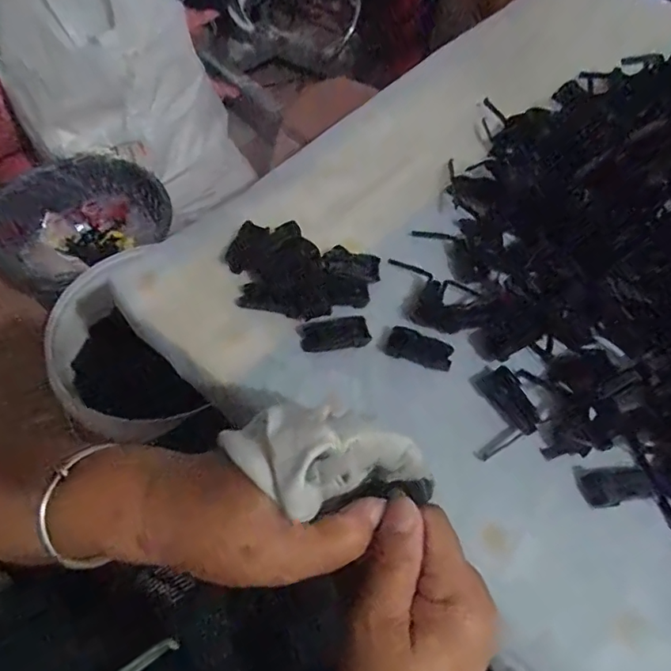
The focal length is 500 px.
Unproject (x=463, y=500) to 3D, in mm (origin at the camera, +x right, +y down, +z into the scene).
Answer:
(79, 103, 309)

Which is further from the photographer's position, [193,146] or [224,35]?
[224,35]

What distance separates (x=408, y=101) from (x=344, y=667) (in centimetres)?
49.9

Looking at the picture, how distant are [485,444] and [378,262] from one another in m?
0.162

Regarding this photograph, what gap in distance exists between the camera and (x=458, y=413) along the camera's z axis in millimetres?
343

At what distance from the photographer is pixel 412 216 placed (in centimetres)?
44.9

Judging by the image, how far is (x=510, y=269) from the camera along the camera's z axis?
411mm

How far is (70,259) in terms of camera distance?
0.872 m

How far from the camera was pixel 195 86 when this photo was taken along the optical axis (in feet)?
3.061

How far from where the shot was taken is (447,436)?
13.09 inches

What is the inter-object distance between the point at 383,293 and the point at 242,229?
0.417 ft

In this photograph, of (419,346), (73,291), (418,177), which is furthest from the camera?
(73,291)

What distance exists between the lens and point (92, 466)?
241mm

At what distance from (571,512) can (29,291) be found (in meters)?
0.905

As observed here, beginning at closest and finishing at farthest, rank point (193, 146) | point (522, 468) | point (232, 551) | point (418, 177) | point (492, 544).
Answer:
point (232, 551)
point (492, 544)
point (522, 468)
point (418, 177)
point (193, 146)

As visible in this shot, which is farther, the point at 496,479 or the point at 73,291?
the point at 73,291

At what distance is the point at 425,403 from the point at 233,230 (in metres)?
0.209

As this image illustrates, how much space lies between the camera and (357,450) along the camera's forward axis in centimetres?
21.7

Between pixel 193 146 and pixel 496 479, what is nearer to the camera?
pixel 496 479

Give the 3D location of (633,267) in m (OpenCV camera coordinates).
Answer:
(0.234, -0.054, 0.390)

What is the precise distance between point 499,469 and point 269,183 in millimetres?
304

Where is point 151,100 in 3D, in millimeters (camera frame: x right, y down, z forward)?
(-308, -393, 832)

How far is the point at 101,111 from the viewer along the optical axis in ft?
2.702
